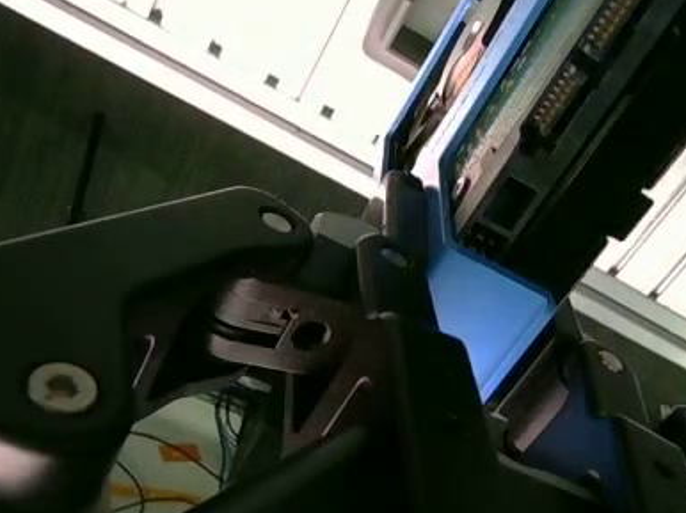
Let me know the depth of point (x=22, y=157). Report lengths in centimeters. 141.2 centimeters
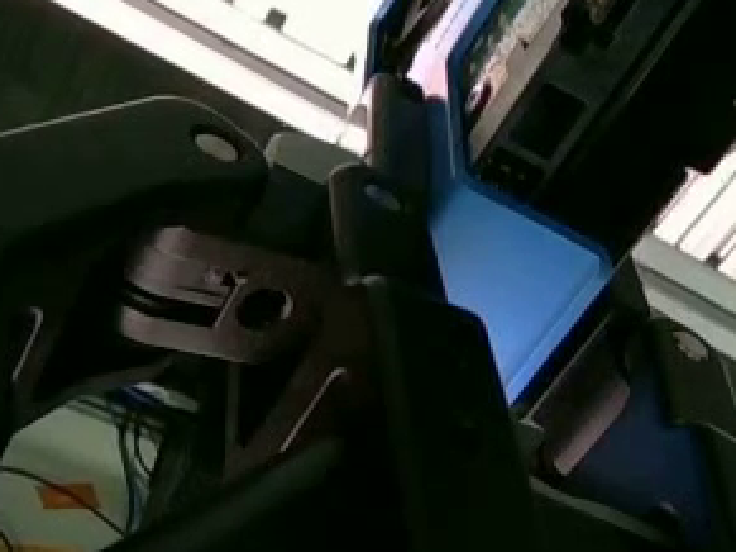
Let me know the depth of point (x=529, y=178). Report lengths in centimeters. 13.4 centimeters
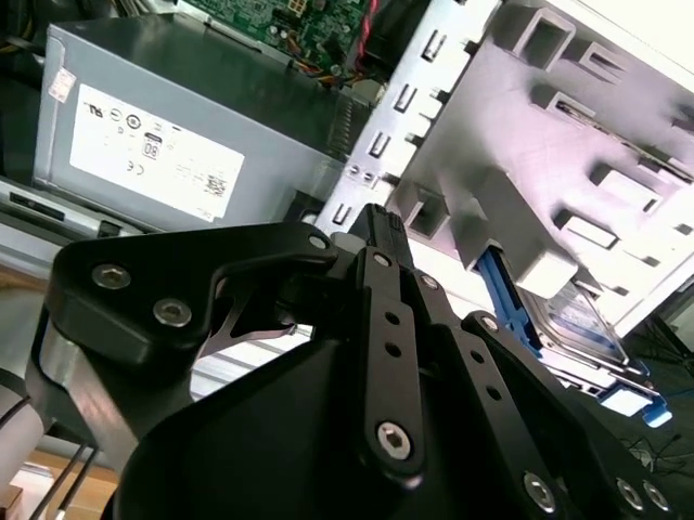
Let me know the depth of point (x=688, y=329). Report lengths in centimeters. 129.0 centimeters
